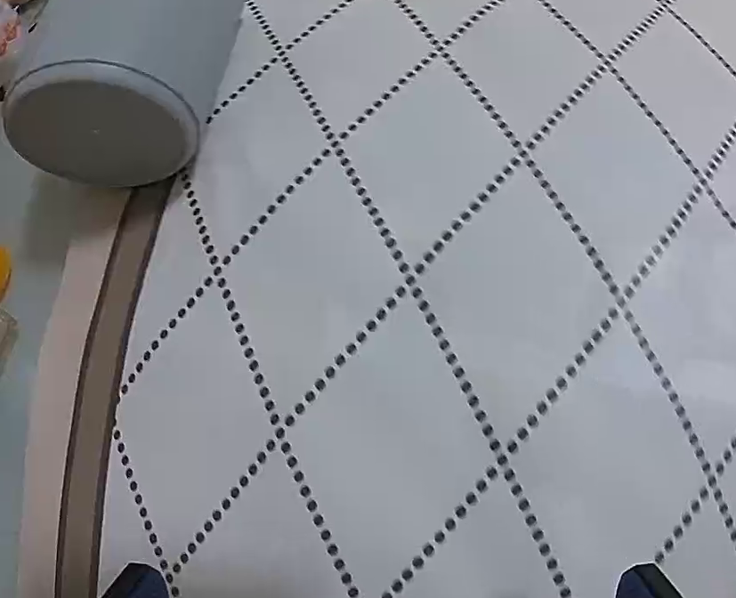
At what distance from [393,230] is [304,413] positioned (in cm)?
6.8

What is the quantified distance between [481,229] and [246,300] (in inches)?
3.24

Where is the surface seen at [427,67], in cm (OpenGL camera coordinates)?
(2.3, 9.6, -20.9)

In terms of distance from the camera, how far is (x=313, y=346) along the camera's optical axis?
0.17 meters

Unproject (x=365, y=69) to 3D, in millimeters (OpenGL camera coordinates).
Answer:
(-2, 96, -214)

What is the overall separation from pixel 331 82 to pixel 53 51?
4.34 inches

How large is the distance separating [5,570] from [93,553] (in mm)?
60

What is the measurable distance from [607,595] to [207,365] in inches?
5.84

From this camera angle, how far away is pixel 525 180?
0.602ft

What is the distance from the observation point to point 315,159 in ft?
0.66

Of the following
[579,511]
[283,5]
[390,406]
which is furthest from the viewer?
[283,5]

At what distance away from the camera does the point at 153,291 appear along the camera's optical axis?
19.4 centimetres

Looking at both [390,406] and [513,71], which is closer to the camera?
[390,406]

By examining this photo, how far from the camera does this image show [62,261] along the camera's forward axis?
0.22 meters

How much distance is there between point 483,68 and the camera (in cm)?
20.5

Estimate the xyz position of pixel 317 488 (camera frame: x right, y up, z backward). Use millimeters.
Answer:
(-16, -57, -158)

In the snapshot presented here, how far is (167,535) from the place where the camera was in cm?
16.1

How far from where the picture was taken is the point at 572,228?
174 millimetres

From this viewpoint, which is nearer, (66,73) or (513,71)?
(66,73)

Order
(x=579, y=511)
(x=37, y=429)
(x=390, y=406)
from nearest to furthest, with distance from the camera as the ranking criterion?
(x=579, y=511)
(x=390, y=406)
(x=37, y=429)

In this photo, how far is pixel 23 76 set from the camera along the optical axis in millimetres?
149

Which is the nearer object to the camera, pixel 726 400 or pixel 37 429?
pixel 726 400

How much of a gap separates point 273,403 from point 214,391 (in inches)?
0.86
